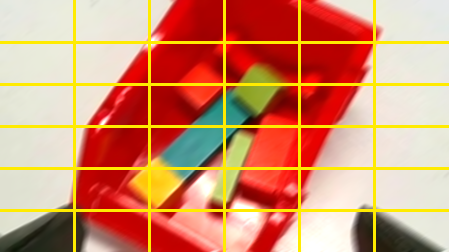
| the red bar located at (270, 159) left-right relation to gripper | right |
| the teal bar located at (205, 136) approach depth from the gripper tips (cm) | 14.8 |
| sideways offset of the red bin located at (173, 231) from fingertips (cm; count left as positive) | 3.3 |
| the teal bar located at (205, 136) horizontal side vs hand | left |
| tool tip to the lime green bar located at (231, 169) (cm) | 17.6 |
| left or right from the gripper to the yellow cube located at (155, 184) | left |
